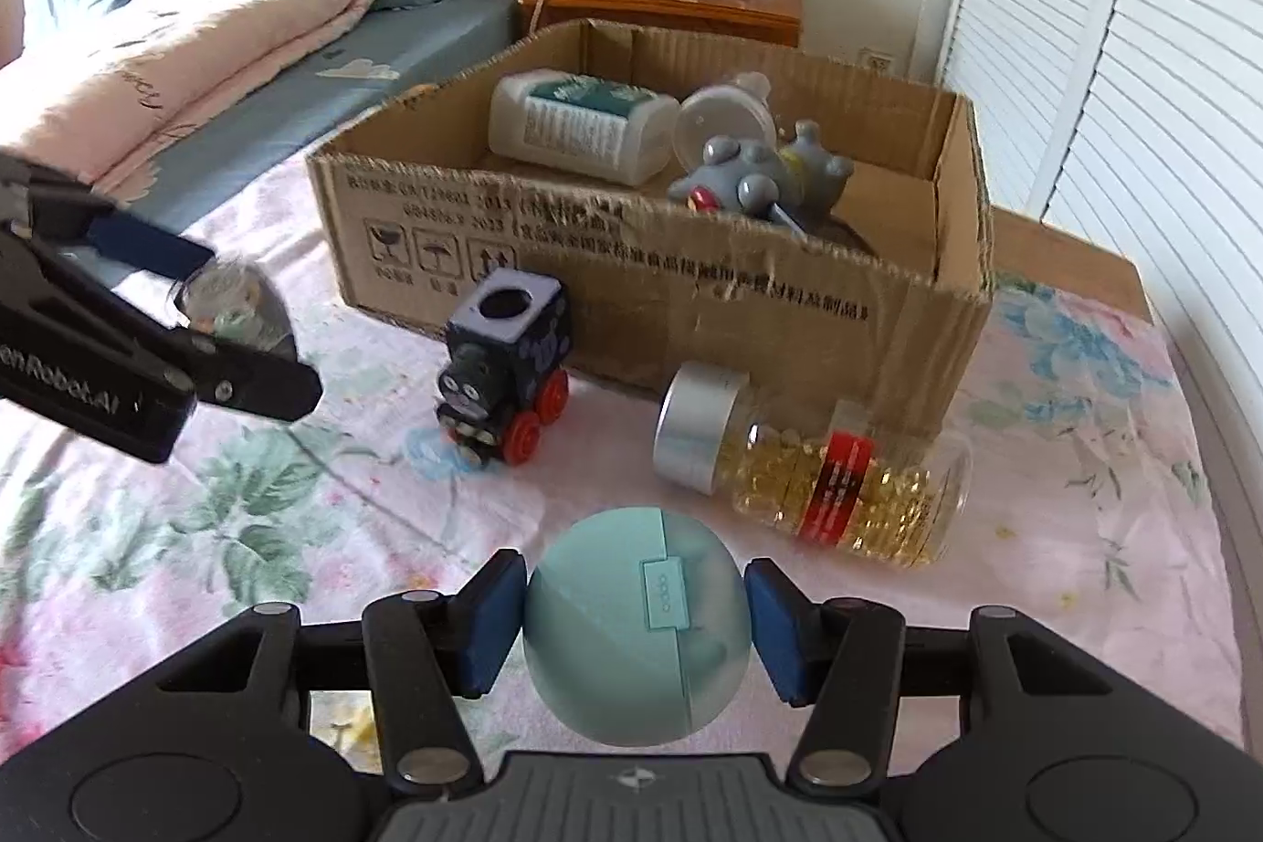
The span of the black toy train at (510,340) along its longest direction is 6.2cm.
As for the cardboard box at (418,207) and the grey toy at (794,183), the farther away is the grey toy.
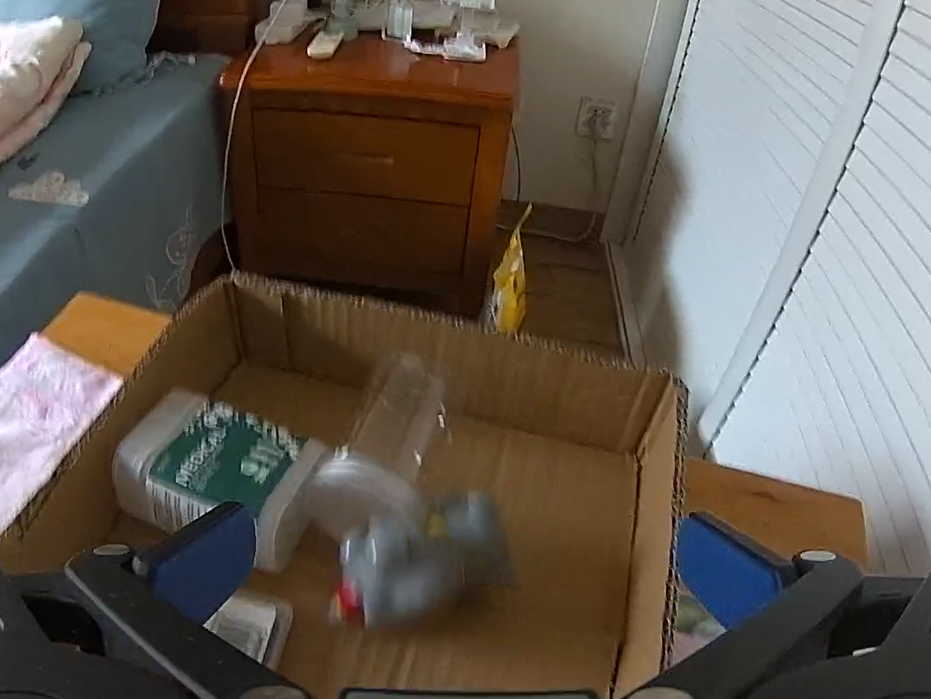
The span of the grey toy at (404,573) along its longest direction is 6.9cm.
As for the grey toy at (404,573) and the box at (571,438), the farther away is the box.
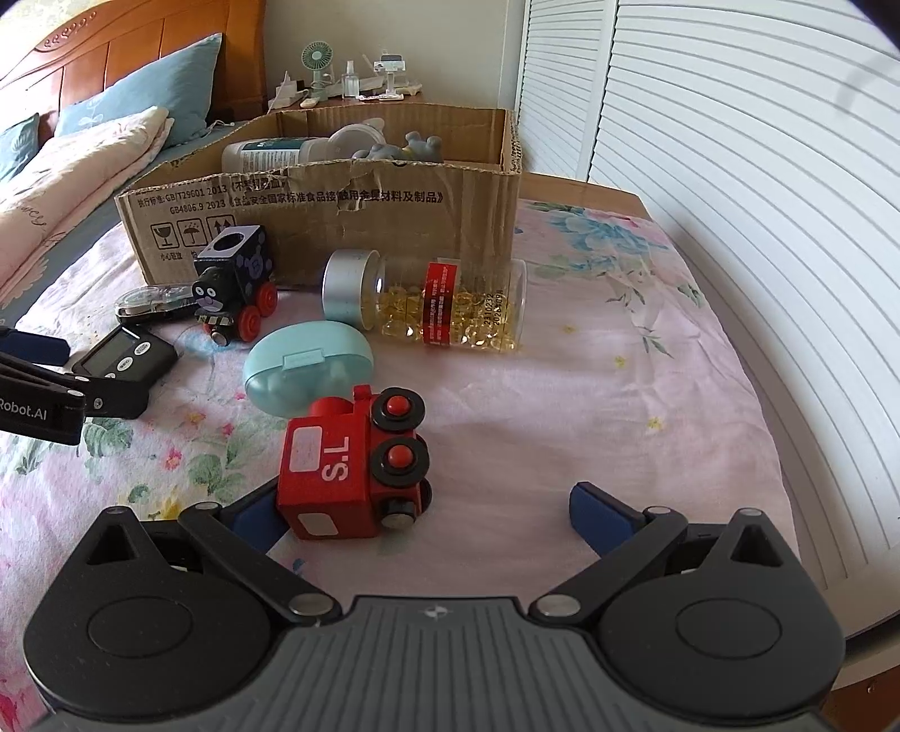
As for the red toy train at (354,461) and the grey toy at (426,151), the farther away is the grey toy.
